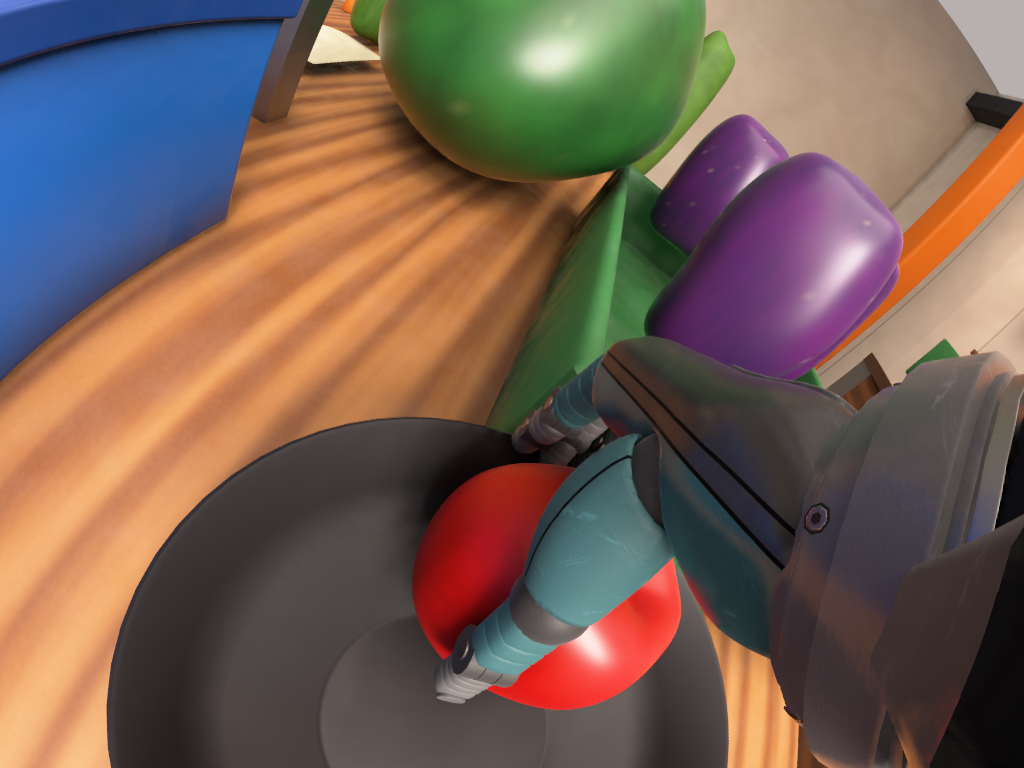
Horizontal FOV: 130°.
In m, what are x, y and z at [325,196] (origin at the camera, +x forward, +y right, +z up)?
(0.372, -0.174, 0.174)

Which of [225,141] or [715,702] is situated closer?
[715,702]

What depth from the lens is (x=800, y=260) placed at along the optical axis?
0.234m

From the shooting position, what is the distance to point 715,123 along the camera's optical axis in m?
2.223

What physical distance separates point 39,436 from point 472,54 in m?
0.427

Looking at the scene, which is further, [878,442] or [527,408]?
[527,408]

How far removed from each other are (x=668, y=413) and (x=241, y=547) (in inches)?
6.38

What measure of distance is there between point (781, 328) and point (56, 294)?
43.1 centimetres

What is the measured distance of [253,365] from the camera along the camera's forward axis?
0.793 ft

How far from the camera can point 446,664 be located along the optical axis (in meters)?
0.125

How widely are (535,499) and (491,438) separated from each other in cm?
8.0

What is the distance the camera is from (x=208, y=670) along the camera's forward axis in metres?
0.123

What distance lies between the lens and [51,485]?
133 mm

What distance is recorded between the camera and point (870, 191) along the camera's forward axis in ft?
0.751

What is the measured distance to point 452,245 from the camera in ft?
1.422

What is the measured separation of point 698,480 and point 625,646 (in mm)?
88

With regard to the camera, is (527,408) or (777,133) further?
(777,133)

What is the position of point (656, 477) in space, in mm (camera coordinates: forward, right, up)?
(83, 28, -18)

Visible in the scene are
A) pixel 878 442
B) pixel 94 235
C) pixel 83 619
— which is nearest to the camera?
pixel 878 442

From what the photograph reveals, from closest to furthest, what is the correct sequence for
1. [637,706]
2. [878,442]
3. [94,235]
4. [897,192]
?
[878,442]
[94,235]
[637,706]
[897,192]

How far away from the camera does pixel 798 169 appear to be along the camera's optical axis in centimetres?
23.0

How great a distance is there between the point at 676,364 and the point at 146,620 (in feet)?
0.566

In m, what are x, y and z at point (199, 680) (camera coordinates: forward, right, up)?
(0.117, -0.119, -0.113)
